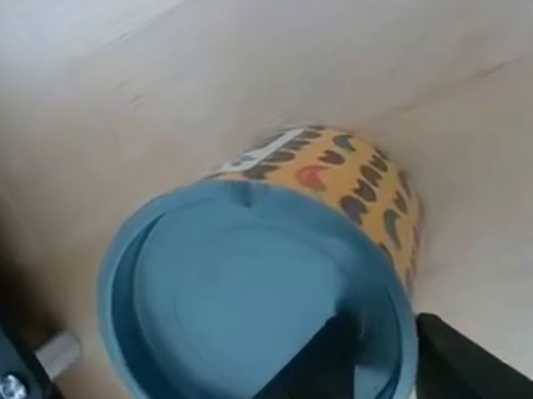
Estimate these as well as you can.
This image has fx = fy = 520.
Laterally, the orange-patterned can lies away from the gripper tips by 2 cm to the left.
